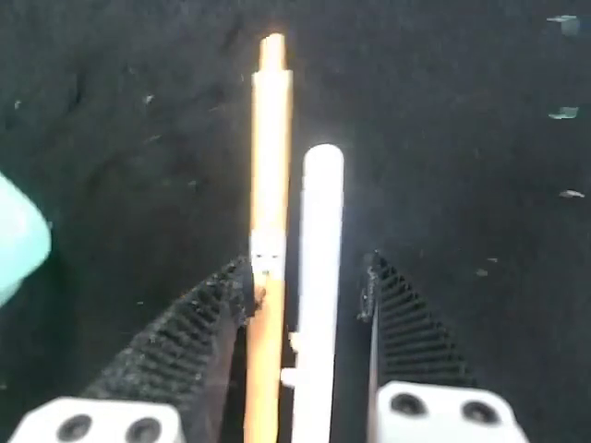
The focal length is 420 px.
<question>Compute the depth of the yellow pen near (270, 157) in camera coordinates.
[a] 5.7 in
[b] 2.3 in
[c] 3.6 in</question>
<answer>a</answer>
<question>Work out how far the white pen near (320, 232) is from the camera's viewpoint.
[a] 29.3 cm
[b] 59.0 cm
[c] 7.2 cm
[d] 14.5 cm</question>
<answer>d</answer>
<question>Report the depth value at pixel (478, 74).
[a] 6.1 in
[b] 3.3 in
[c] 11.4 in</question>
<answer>a</answer>
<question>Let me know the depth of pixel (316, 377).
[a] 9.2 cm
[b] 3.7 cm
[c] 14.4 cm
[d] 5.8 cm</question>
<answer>c</answer>
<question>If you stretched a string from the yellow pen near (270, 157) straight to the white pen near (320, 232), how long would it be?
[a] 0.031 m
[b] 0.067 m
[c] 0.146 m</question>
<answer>a</answer>
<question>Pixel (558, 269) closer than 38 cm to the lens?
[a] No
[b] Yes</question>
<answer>b</answer>
